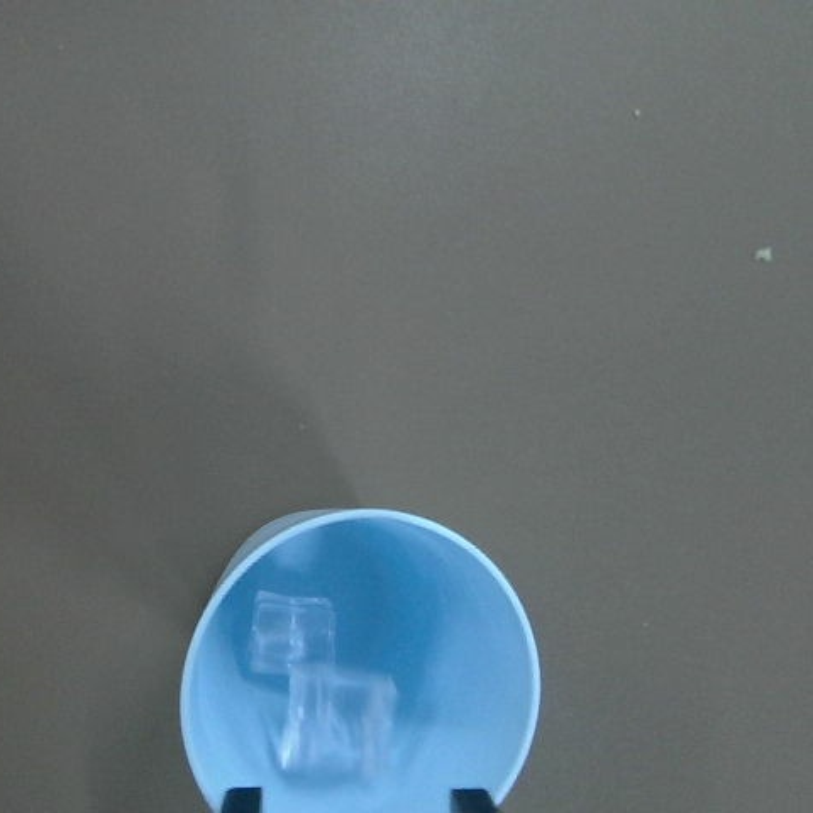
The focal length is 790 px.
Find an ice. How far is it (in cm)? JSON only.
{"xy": [292, 634], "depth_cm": 23.6}
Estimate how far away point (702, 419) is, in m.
0.261
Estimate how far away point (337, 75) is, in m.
0.246
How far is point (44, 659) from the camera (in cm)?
23.4
